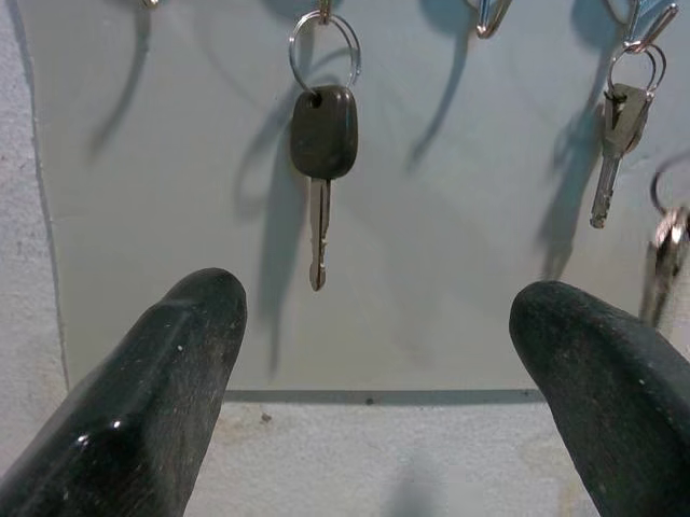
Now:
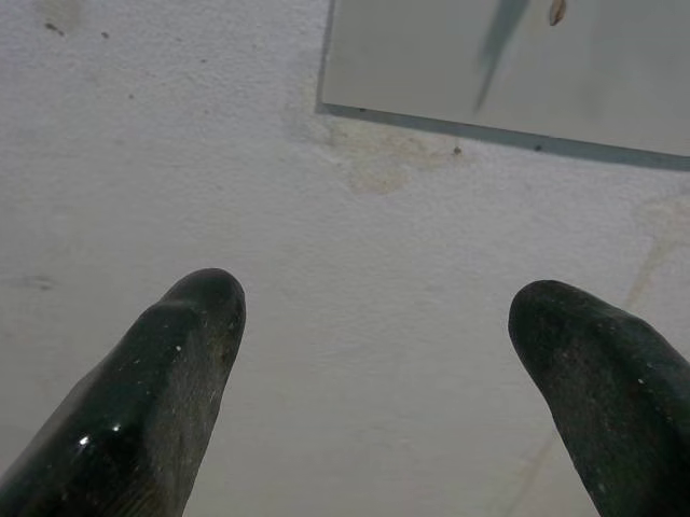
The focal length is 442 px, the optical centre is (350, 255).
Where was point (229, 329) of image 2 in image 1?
on the gripper
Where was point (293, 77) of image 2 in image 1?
[30, 365]
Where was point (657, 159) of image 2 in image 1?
[523, 394]
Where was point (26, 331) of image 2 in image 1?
out of view
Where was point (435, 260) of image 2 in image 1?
out of view
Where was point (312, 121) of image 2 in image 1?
hidden
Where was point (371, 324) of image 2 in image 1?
out of view
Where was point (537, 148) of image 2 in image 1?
[368, 401]
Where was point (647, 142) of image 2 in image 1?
[502, 379]
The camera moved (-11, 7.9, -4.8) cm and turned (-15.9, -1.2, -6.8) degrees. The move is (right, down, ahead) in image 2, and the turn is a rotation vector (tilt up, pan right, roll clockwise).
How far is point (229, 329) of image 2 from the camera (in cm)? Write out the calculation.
Same point in image 1: it moves with the camera, so can't triangulate
Estimated depth ~ 9.0 cm
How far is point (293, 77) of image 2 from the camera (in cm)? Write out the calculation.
Same point in image 1: (30, 365)
Lens distortion: small
Corrected for the turn = (30, 365) rotated by (15.9, 1.2, 6.8) degrees = (46, 203)
Shift in x = 46 - 293 = -247 px
Pixels from centre = 46 - 350 = -304 px
Depth = (focal length * move right - pixels from centre * move ahead) / shift = (442 * (-11) - (-304) * (-4.8)) / (-247) = (-4862 - 1459.2) / (-247) = -6321.2 / (-247) = 25.6 cm
